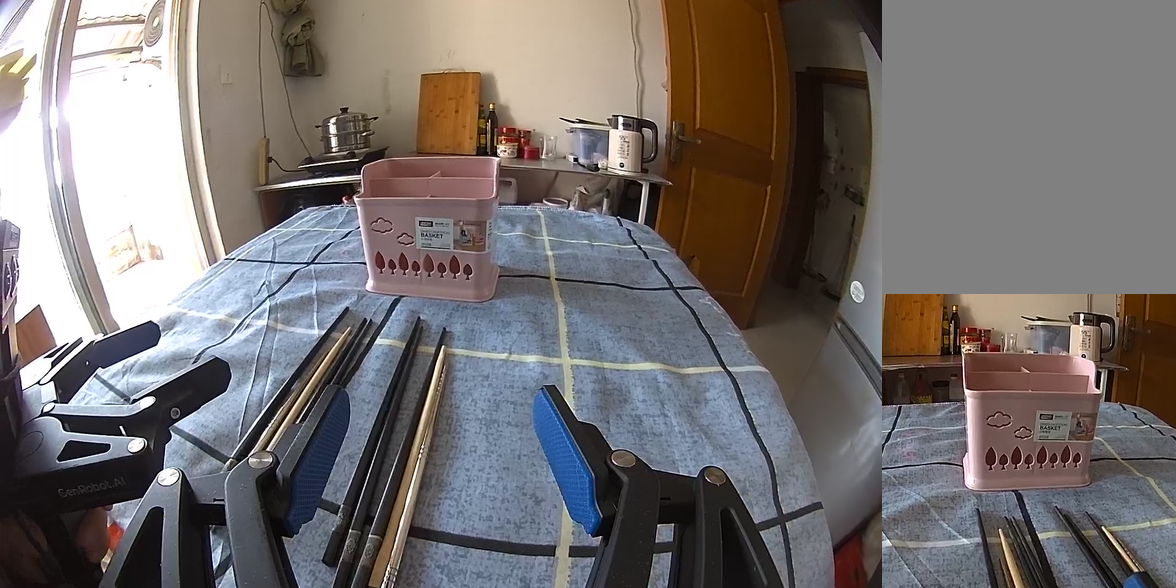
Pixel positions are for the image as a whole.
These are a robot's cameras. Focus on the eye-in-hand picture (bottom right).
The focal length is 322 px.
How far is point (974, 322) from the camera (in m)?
1.560
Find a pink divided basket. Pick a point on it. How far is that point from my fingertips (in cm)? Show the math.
Where the fingertips would meet: at (998, 568), depth ≈ 13.1 cm
Pink divided basket: at (1030, 424), depth ≈ 32.9 cm
Forward = object depth − fingertip depth = 32.9 − 13.1 = 19.8 cm
Right of the fingertips ≈ 3.3 cm
Down from the fingertips ≈ -9.8 cm
Total distance = √(forward² + right² + down²) = √(19.8² + 3.3² + (-9.8)²) = 22.3 cm
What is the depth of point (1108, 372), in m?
1.456
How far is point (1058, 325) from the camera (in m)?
1.399
